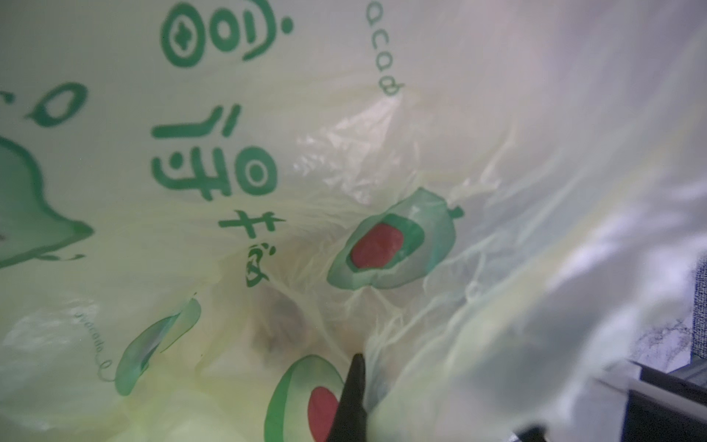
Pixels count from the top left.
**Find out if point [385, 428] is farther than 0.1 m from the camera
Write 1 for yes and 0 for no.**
0

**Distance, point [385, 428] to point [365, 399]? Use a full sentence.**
The 3D distance between point [385, 428] and point [365, 399] comes to 0.010 m.

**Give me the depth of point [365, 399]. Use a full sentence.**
The depth of point [365, 399] is 0.070 m.

